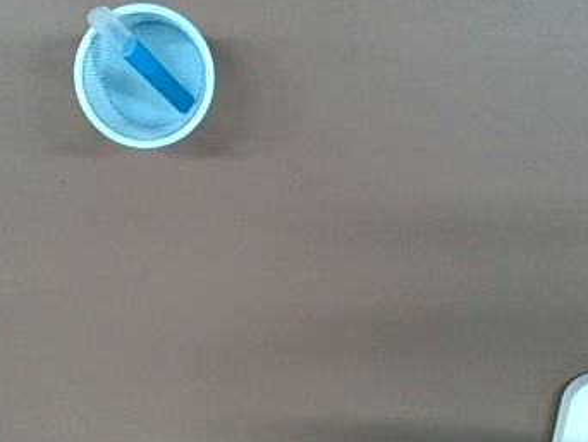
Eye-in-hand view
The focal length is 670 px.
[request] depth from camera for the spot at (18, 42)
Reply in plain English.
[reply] Its depth is about 49.8 centimeters.
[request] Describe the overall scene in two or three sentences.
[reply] A plain brownish-grey surface is seen from above, mostly empty. Near the top left is a round light blue container with a pale rim, and a blue tube-like object with a translucent end leans inside it. Part of a white object with a rounded corner shows at the bottom right edge.
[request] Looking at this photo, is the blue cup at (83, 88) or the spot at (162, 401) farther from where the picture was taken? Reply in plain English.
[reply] The spot at (162, 401) sits farther back.
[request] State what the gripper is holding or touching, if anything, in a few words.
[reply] Nothing that can be seen
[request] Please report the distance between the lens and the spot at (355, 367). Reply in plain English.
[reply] Somewhere near 59.6 centimeters.
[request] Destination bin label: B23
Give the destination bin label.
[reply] The destination bin label is B23.
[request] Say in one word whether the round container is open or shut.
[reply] Open
